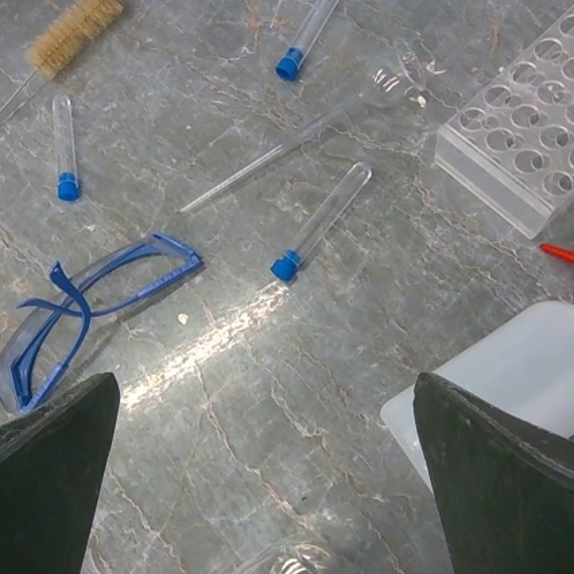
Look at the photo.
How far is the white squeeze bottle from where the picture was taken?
From where the picture was taken, the white squeeze bottle is about 235 millimetres away.

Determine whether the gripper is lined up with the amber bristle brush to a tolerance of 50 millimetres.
No

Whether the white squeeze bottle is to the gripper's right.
Yes

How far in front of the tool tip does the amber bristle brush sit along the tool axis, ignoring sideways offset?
In the gripper's forward direction, the gap from the tips to the amber bristle brush measures 343 millimetres.

